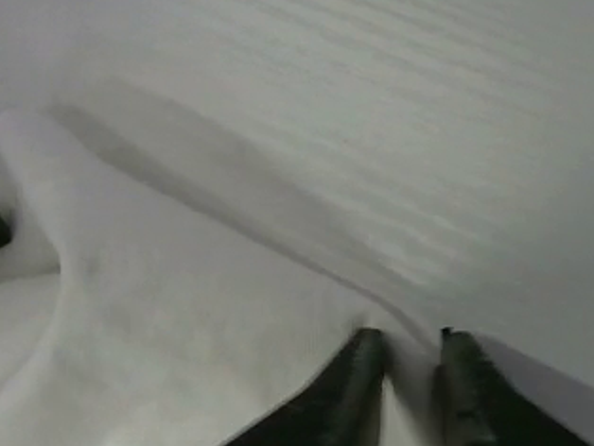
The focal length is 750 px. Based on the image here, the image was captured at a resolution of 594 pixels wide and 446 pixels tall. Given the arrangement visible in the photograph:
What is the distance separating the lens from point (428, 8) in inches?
6.11

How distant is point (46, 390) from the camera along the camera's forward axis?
0.566 ft

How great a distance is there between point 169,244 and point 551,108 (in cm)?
8.7

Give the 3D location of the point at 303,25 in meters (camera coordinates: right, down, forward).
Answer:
(0.002, -0.044, 0.168)

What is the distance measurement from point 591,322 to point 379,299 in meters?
0.045

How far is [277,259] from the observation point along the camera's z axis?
16.6 centimetres

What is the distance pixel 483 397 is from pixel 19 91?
6.09 inches

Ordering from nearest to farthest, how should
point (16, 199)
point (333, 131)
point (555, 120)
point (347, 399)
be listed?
point (347, 399) → point (555, 120) → point (333, 131) → point (16, 199)

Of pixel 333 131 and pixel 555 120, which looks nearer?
pixel 555 120

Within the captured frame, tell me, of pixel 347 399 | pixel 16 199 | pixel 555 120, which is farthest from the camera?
pixel 16 199

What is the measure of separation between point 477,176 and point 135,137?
8.6cm

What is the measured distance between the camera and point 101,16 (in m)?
0.194

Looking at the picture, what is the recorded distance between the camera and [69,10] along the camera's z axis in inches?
7.81

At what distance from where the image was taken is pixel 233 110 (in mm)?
177

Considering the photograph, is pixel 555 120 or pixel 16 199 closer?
pixel 555 120

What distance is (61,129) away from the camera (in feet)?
0.616

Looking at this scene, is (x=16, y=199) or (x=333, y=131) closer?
(x=333, y=131)

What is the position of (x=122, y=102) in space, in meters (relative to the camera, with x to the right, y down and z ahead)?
(-0.042, -0.029, 0.191)

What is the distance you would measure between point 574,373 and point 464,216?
39 mm

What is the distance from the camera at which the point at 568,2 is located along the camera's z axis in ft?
0.466

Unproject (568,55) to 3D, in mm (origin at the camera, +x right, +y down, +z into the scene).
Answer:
(54, -33, 142)

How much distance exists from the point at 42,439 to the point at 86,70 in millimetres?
89

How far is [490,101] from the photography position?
14.9 centimetres
